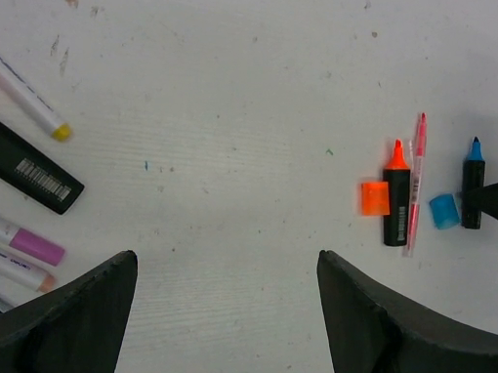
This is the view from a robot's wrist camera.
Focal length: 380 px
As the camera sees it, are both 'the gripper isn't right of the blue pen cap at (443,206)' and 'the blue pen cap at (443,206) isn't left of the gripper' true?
yes
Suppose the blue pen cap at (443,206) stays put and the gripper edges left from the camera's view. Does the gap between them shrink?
no
